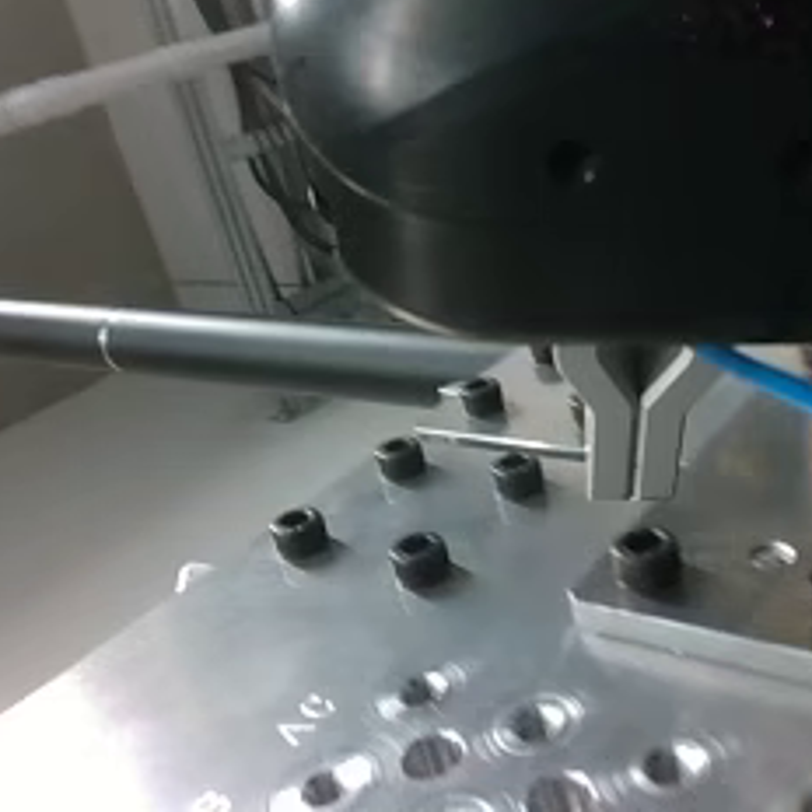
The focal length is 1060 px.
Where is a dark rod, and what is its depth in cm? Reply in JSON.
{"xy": [376, 365], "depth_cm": 37.9}
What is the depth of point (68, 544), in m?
1.753
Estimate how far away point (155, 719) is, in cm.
15.8
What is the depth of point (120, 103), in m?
2.389
